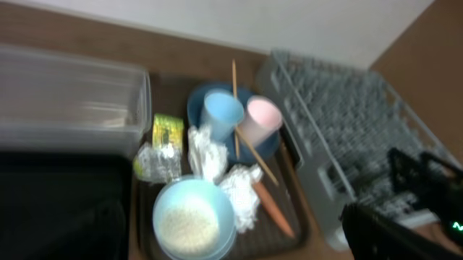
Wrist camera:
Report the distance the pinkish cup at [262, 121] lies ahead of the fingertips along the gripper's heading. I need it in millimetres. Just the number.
375
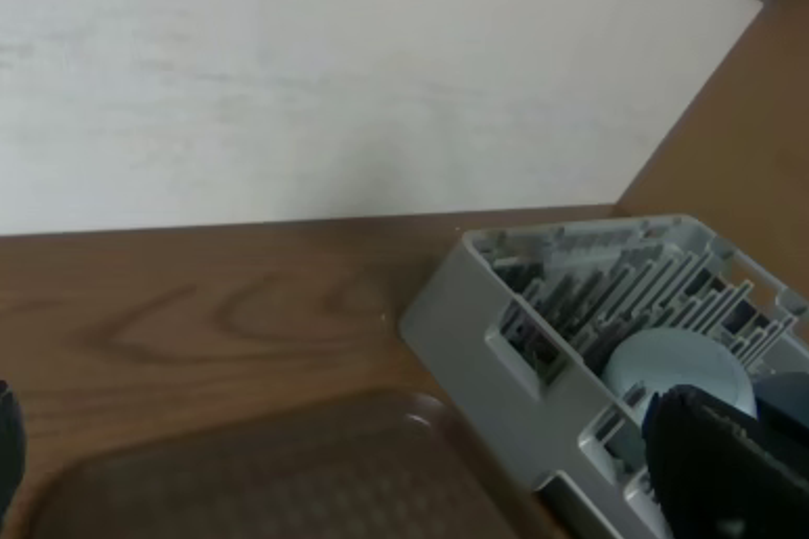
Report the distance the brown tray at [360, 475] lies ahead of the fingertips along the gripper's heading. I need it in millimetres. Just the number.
234
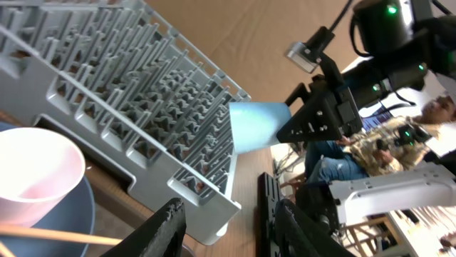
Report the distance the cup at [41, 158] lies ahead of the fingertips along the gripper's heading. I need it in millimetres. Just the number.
118
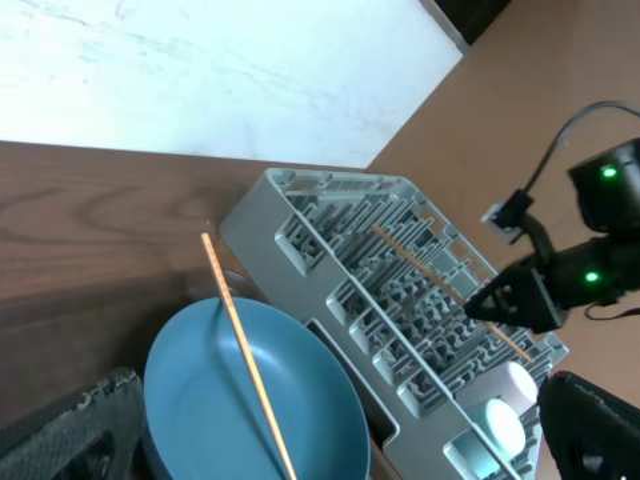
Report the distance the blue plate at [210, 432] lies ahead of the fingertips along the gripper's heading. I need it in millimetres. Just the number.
167
